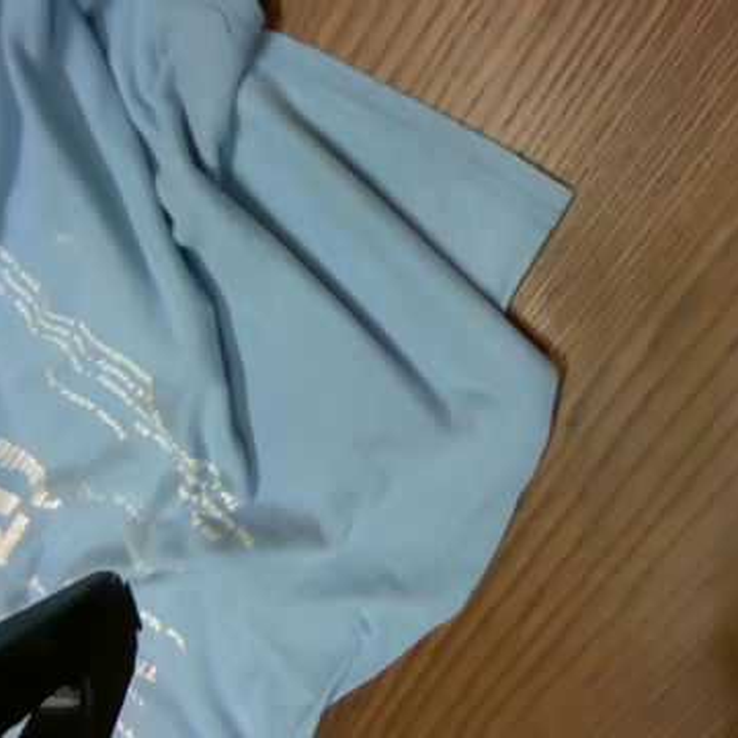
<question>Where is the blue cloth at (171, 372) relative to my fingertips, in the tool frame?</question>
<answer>left: 13.1 cm / down: 6.1 cm / forward: 21.1 cm</answer>
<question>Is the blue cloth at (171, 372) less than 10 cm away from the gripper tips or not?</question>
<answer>no</answer>
